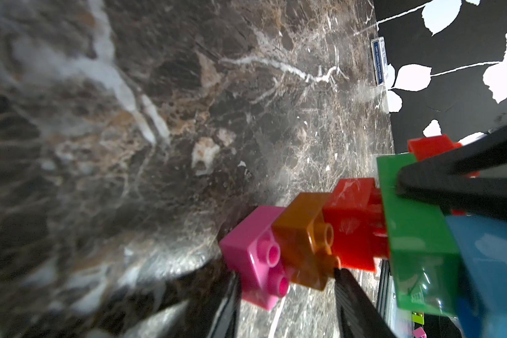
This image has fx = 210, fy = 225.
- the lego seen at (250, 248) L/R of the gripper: left
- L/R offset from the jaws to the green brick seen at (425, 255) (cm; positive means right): +4.5
